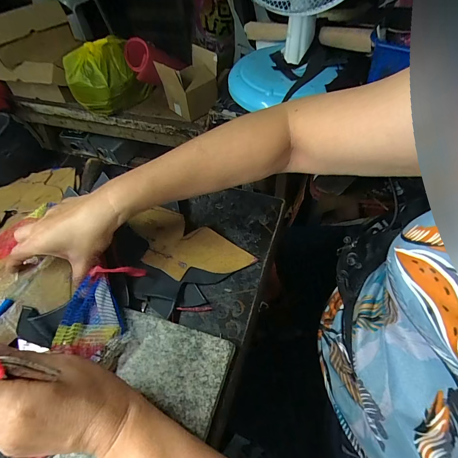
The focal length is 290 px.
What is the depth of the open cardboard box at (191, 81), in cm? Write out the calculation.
Opposite edges: (193, 44), (193, 121)
Real size ≈ 25.5 cm
Size in pixels = 121 − 44 = 77 px
Distance from the camera = focal length × real size / size in pixels = 290 × 25.5 / 77 = 96.0 cm
